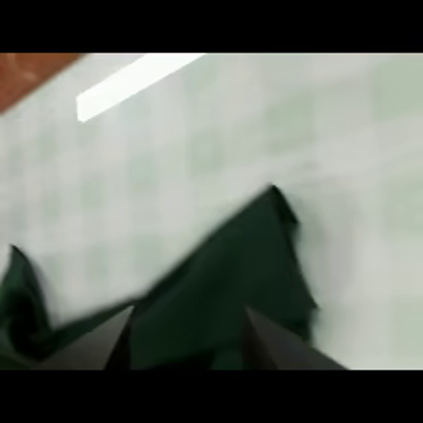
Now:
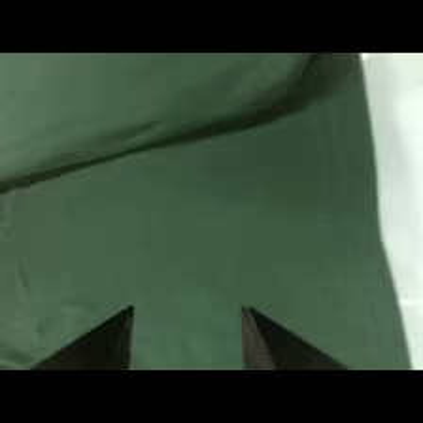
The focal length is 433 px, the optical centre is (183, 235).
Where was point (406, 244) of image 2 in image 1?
out of view
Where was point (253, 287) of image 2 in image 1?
out of view
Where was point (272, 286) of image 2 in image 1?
out of view
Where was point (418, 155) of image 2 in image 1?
out of view
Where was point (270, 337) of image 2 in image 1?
on the gripper
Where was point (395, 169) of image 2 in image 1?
out of view
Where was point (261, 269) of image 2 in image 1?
out of view
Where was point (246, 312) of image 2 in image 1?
on the gripper
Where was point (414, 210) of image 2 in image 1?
out of view
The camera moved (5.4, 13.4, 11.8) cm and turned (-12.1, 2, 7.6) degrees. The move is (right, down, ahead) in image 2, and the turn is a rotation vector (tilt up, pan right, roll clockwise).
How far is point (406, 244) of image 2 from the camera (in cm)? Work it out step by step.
Match in image 1: out of view, so can't triangulate
Depth ≈ 20.1 cm
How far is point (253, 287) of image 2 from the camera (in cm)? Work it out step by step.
Match in image 1: out of view, so can't triangulate
Depth ≈ 26.1 cm
